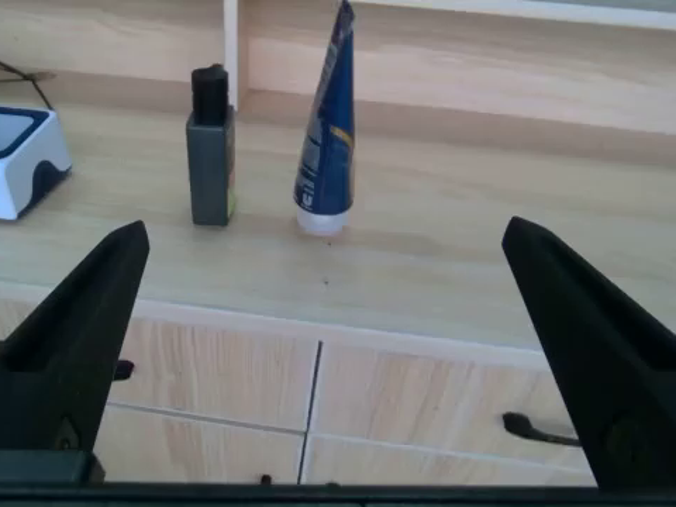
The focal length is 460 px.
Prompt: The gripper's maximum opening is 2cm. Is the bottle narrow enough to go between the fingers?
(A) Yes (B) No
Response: (B) No

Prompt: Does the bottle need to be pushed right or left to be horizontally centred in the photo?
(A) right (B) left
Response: (A) right

